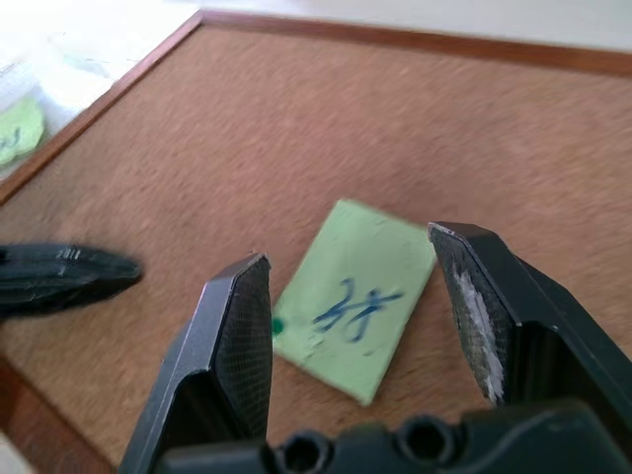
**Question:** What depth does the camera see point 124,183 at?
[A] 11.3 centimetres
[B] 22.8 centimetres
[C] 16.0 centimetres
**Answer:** [B] 22.8 centimetres

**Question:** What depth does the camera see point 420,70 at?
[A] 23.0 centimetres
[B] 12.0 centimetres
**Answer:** [A] 23.0 centimetres

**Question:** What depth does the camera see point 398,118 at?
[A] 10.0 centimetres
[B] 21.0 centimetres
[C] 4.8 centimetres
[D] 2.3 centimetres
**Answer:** [B] 21.0 centimetres

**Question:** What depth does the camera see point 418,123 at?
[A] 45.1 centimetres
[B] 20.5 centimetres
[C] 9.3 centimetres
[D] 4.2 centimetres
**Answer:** [B] 20.5 centimetres

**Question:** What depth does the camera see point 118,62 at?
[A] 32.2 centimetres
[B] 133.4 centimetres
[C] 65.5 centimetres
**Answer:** [A] 32.2 centimetres

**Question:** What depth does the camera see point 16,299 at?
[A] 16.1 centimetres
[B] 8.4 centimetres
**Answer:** [A] 16.1 centimetres

